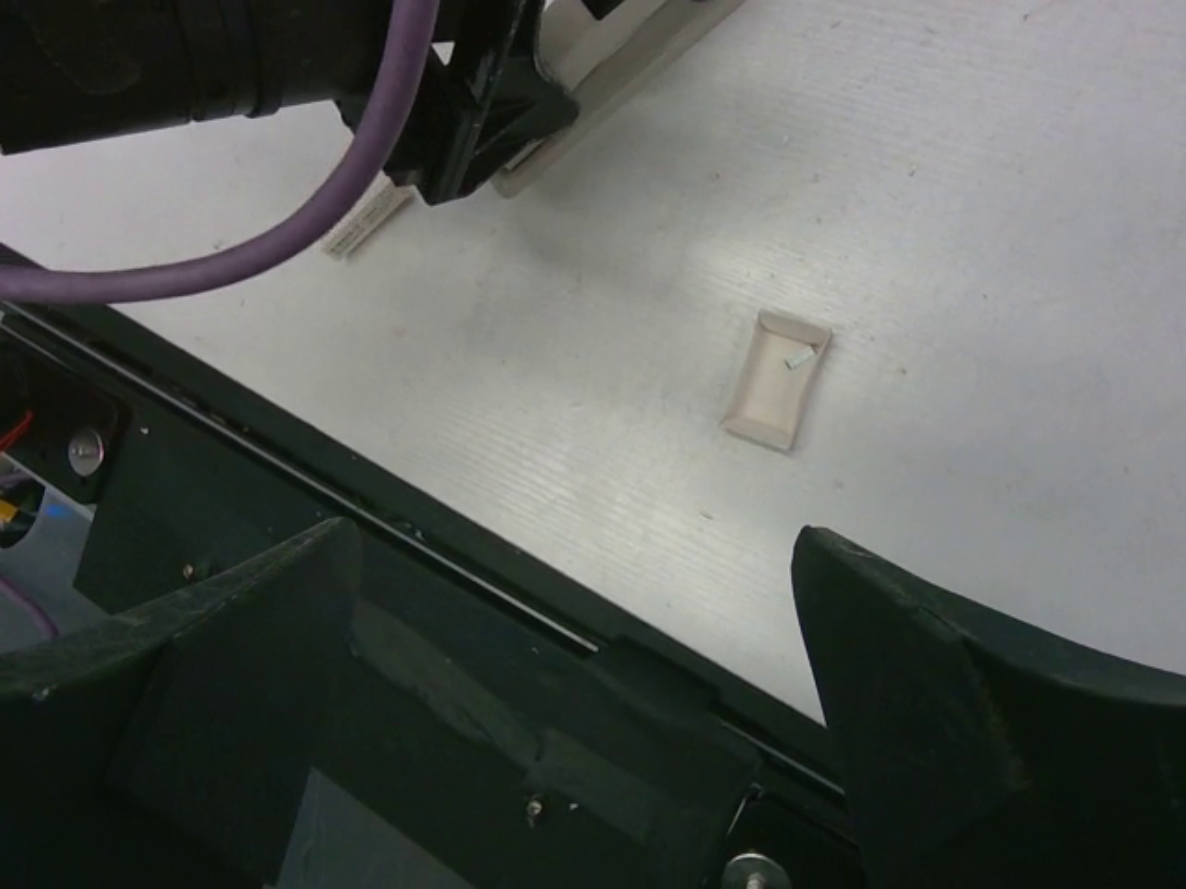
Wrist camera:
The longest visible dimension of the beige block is 0.053 m.
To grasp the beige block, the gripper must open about 0.029 m.
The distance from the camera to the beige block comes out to 0.309 m.
